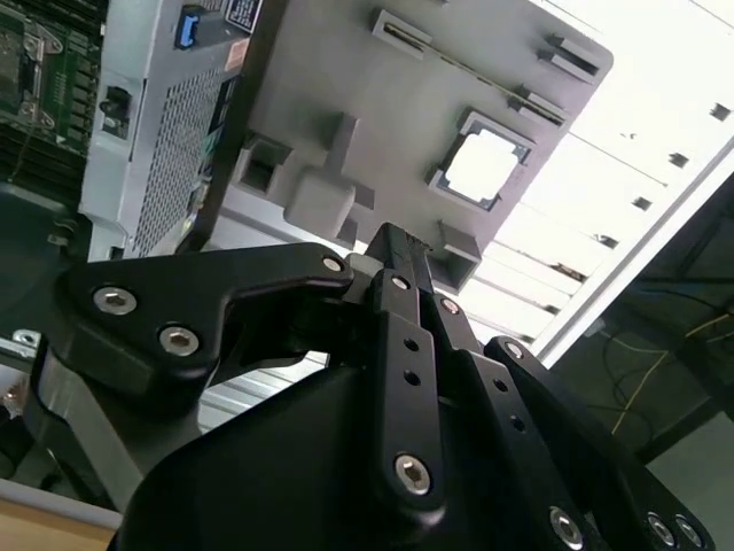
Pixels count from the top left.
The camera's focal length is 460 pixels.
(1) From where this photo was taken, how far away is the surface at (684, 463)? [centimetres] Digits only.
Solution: 163.2
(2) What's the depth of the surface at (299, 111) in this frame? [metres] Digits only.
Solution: 0.332
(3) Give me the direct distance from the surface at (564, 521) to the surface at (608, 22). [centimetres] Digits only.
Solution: 33.8
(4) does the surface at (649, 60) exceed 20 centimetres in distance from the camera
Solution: yes
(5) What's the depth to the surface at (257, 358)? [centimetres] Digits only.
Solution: 10.5
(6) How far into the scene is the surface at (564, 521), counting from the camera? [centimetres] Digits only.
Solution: 6.6
